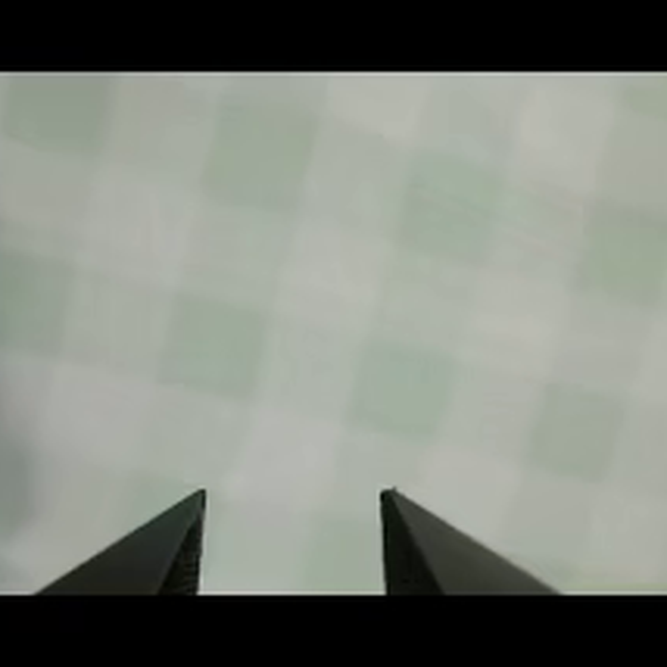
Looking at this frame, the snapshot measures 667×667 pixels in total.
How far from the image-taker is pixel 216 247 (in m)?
0.282

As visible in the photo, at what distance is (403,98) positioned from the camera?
29.2 centimetres

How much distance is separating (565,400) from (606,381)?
0.063 ft

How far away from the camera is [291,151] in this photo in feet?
0.931

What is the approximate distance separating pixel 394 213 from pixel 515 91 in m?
0.069

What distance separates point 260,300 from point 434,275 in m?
0.072

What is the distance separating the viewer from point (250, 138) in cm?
28.1

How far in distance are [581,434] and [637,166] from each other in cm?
11.5

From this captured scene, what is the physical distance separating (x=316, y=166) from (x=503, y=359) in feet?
0.367

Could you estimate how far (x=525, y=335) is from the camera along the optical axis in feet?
1.008

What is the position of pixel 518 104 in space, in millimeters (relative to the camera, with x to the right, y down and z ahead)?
(74, -92, 300)

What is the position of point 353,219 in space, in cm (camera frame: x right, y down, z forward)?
(0.8, -4.5, 29.0)

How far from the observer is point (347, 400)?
0.298m

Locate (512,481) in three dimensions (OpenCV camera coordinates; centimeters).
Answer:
(7.8, 6.5, 31.4)

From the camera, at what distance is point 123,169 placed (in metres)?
0.273

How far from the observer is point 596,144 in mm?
307

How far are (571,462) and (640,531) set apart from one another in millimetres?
47

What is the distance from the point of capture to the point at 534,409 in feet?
1.023
